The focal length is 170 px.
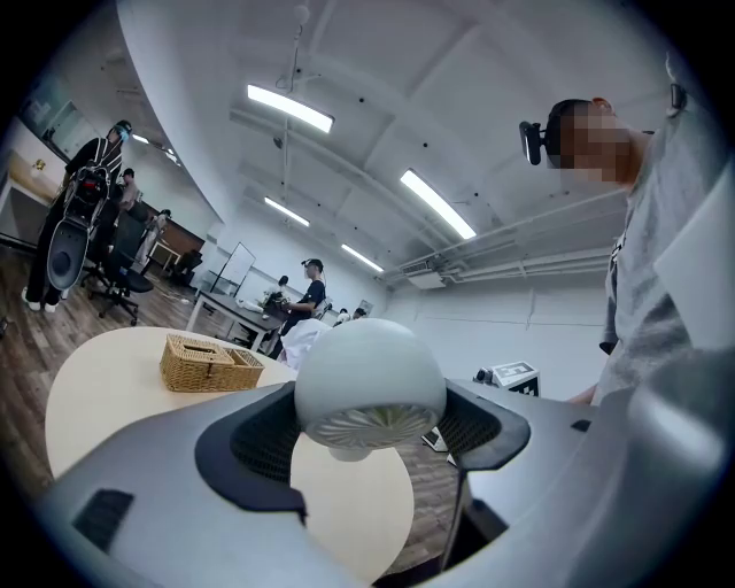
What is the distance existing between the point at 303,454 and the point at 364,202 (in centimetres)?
386.8

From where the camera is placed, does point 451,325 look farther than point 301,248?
No

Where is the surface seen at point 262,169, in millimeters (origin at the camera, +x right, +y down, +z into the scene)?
(-2521, -3130, 3266)

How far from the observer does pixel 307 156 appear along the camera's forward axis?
253.7 centimetres

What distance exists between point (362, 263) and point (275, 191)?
3.25m

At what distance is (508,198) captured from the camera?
197.1 cm

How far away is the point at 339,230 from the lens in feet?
14.09

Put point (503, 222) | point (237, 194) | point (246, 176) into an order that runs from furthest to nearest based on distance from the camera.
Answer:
point (237, 194) > point (246, 176) > point (503, 222)

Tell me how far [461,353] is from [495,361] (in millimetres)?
649

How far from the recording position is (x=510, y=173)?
5.462 feet

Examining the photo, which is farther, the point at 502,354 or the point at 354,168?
the point at 354,168

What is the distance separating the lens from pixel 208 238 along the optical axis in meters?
3.87

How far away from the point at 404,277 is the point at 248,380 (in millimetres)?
4894

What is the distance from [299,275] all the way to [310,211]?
1.86 m

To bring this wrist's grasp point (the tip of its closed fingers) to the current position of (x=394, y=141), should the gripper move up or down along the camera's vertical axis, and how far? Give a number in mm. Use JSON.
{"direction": "up", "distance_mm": 2385}

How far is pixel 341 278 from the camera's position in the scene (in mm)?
5426

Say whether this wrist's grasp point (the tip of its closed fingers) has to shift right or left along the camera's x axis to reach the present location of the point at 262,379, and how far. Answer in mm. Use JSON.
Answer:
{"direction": "left", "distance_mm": 437}

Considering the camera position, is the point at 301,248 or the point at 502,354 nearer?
the point at 502,354

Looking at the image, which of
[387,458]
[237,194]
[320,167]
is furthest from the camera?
[237,194]

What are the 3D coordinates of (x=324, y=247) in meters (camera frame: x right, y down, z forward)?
(-1.325, -1.600, 5.259)

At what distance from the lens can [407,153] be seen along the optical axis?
214.9 cm

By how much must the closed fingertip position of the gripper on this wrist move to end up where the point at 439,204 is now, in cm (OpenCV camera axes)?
(87.8, -119.5, 177.3)

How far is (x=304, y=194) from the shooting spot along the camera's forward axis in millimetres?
3813

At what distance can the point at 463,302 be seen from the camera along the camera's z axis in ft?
10.73

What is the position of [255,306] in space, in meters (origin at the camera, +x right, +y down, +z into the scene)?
(-1.475, 0.103, 2.083)

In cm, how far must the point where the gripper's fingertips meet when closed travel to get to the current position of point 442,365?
336.1

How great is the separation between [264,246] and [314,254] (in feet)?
4.93
